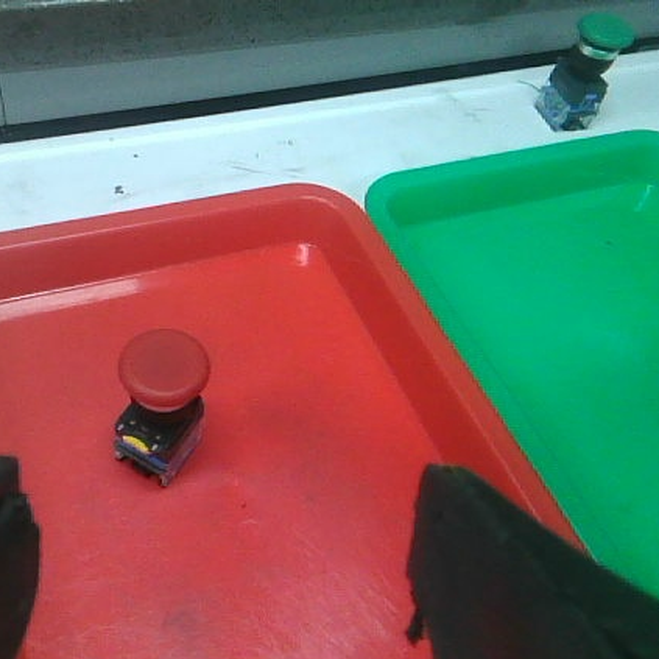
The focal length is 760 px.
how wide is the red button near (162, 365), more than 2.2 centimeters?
yes
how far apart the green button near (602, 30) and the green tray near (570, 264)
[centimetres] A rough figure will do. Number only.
18
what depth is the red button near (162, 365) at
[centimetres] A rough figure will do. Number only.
32
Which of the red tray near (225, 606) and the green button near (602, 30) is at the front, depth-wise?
red tray
